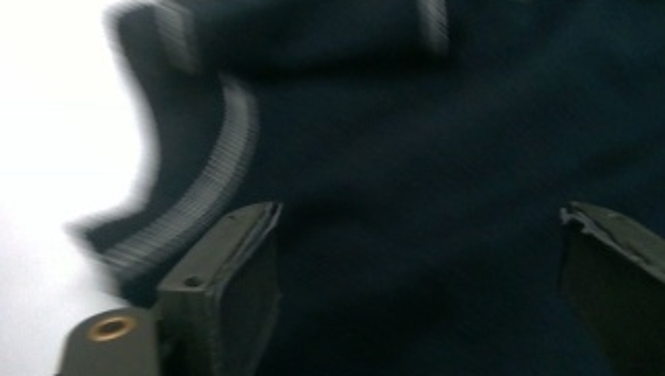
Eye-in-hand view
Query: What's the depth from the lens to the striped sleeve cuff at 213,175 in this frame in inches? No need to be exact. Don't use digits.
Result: Seven inches
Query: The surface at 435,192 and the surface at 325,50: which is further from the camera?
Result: The surface at 325,50
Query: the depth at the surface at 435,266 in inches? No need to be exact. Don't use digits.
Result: Six inches
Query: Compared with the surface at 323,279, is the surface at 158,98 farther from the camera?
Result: Yes
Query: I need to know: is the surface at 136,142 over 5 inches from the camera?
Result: Yes
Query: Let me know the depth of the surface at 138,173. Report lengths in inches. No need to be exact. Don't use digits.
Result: Eight inches
